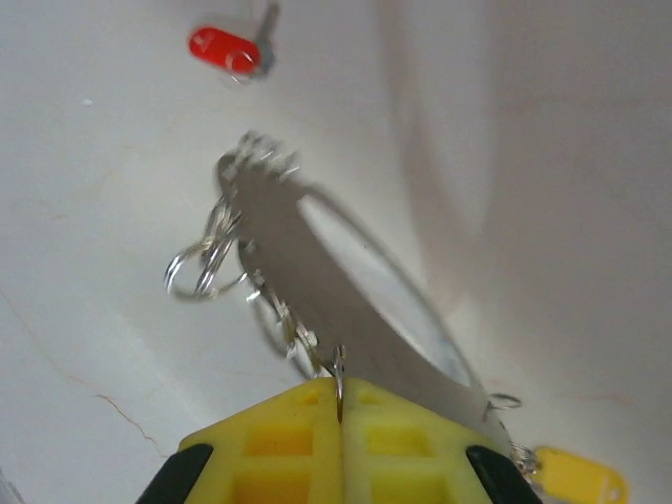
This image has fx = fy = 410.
If the image gets a direction arrow showing which way the yellow key at (574, 480) must move to reach the gripper, does it point left or right?
=> left
If the yellow key at (574, 480) were turned to face away from the red-headed key at (227, 51), which way would it face in the image, left or right?
=> right
Dragging the red-headed key at (227, 51) to the left in the image: toward the centre or away from the centre?
=> away from the centre
